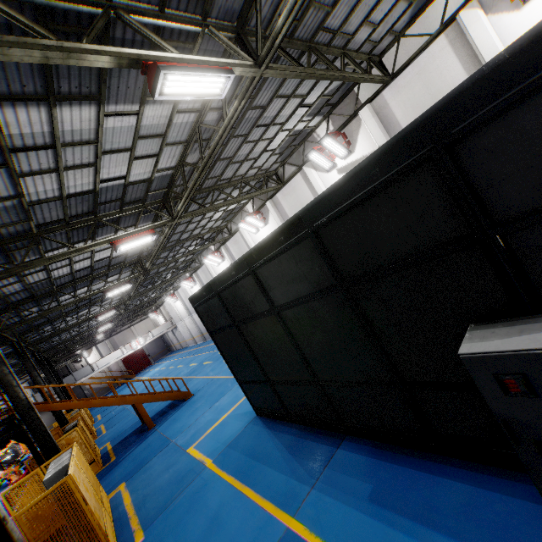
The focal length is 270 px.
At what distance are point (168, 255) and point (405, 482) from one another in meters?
20.8

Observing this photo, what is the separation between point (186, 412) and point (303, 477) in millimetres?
9590

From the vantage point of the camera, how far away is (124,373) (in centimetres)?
4766

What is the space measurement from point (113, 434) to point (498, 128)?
22428 millimetres

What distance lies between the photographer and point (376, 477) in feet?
15.2

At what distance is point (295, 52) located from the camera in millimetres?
8133

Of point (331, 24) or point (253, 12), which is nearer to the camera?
point (253, 12)

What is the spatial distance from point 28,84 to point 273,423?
965 cm

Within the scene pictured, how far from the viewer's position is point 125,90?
6.20 meters

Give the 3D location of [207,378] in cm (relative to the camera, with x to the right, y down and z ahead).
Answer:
(-410, 692, 1738)

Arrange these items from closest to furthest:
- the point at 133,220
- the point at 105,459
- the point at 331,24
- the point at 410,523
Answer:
the point at 410,523 → the point at 331,24 → the point at 133,220 → the point at 105,459

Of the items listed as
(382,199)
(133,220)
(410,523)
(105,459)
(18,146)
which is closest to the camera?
(382,199)

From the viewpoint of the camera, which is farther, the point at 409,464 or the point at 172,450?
the point at 172,450

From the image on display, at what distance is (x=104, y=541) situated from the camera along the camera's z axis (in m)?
6.23

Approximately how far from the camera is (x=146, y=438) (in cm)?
1311

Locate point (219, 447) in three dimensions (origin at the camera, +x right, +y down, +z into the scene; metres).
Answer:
(-1.59, 5.49, 8.43)

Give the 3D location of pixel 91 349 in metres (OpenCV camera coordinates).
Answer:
(-30.57, 13.37, 46.25)

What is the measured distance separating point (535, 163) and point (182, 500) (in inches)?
371

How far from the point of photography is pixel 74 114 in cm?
608

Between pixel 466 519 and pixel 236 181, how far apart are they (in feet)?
48.1

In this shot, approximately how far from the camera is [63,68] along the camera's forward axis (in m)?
5.07

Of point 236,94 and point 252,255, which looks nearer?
point 252,255

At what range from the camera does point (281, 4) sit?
20.5ft
